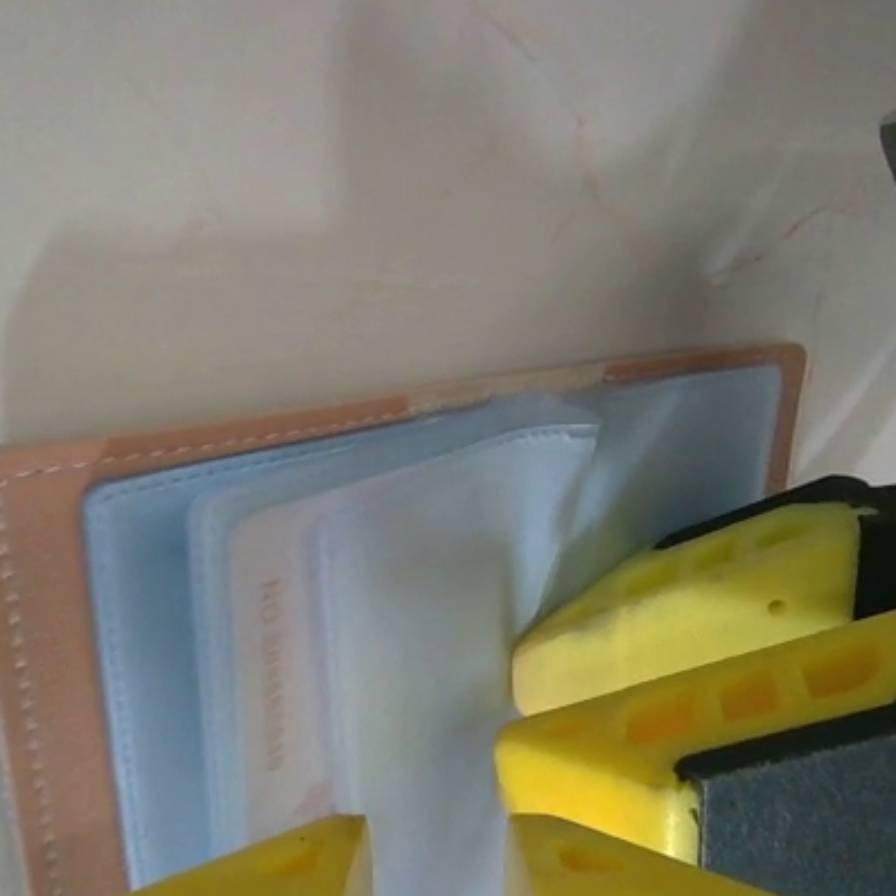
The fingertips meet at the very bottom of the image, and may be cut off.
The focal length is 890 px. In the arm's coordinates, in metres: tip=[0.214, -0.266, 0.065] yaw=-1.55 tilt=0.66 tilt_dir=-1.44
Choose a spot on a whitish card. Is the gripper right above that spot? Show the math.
Whitish card: pixel (276, 678)
Spot straight below the gripper: (255, 691)
Gap right in the image ~ 0.003 m
Gap up in the image ~ 0.001 m
Image right, in the arm's axes = (cos(yaw), sin(yaw)) = (cos(-1.55), sin(-1.55)) = (0.021, -1.000)
Image up, in the arm's axes = (-sin(yaw), cos(yaw)) = (1.000, 0.021)
Move = gap right * image right + gap up * image up = 0.003 * (0.021, -1.000) + 0.001 * (1.000, 0.021) = (0.001, -0.003) m
Target = tip + move = (0.214, -0.266) + (0.001, -0.003) = (0.215, -0.269) m
Distance to move = sqrt(0.001**2 + (-0.003)**2) = 0.003 m
Lined up (within 0.02 m)? 0.003 < 0.02, so yes
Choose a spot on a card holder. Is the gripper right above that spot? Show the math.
Card holder: pixel (41, 644)
Spot straight below the gripper: (255, 691)
Gap right in the image ~ -0.026 m
Gap up in the image ~ 0.016 m
Image right, in the arm's axes = (cos(yaw), sin(yaw)) = (cos(-1.55), sin(-1.55)) = (0.021, -1.000)
Image up, in the arm's axes = (-sin(yaw), cos(yaw)) = (1.000, 0.021)
Move = gap right * image right + gap up * image up = -0.026 * (0.021, -1.000) + 0.016 * (1.000, 0.021) = (0.015, 0.026) m
Target = tip + move = (0.214, -0.266) + (0.015, 0.026) = (0.229, -0.240) m
Distance to move = sqrt(0.015**2 + 0.026**2) = 0.030 m
Lined up (within 0.02 m)? 0.030 >= 0.02, so no
